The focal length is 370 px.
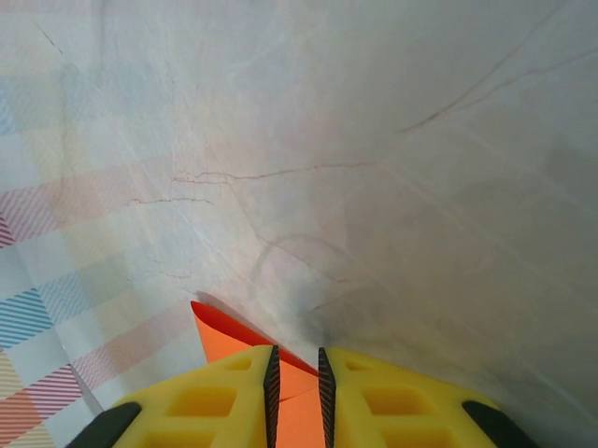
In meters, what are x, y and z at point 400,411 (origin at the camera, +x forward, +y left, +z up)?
(0.070, -0.020, -0.036)

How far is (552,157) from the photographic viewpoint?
0.146 ft

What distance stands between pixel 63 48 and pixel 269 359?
0.472ft

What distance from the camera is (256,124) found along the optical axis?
8.0 centimetres

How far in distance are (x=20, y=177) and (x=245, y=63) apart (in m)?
0.340

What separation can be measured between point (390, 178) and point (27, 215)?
42.8 centimetres

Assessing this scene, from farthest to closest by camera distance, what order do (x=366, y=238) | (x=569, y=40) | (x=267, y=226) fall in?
(x=267, y=226) > (x=366, y=238) > (x=569, y=40)

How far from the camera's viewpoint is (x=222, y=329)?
122 mm

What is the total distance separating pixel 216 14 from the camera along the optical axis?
0.249ft

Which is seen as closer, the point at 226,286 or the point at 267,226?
the point at 267,226

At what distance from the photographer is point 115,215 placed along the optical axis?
17.1 centimetres

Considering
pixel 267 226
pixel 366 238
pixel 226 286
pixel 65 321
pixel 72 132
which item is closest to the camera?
pixel 366 238

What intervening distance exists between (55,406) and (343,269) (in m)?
0.859

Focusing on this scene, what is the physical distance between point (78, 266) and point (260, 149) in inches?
10.25

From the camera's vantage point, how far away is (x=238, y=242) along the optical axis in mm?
103

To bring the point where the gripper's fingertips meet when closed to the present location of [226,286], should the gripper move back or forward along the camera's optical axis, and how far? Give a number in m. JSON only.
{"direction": "forward", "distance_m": 0.025}

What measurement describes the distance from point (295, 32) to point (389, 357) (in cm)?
6.6

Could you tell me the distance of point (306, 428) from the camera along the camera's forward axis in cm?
11.3

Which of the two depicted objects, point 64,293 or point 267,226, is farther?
point 64,293

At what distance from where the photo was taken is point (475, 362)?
63mm

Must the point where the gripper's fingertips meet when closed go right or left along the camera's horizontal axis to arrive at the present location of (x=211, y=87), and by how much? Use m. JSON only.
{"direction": "left", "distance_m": 0.021}

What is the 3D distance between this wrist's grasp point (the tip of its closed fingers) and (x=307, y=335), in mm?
7

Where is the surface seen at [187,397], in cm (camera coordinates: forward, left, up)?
(6.9, 2.0, -3.2)

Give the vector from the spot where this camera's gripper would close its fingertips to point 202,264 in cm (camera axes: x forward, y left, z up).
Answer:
(3.2, 3.3, 2.2)

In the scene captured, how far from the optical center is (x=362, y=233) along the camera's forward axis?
0.231ft

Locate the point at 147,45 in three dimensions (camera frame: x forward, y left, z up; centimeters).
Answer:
(9.9, 4.0, 4.9)
